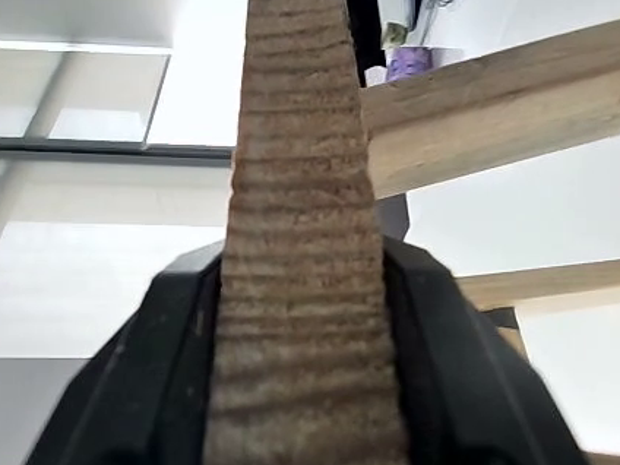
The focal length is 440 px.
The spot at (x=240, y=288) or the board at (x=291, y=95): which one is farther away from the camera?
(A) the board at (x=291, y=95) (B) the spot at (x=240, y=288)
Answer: A
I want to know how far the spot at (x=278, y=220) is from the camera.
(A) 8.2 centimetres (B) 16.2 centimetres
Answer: A
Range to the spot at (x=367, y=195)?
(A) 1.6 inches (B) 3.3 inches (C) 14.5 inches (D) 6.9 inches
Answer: B
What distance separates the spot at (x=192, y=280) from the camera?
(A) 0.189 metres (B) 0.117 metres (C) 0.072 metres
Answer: C
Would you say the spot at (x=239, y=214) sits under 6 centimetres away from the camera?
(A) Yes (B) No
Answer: B
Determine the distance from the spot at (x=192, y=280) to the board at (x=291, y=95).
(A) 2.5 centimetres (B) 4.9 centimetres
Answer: B
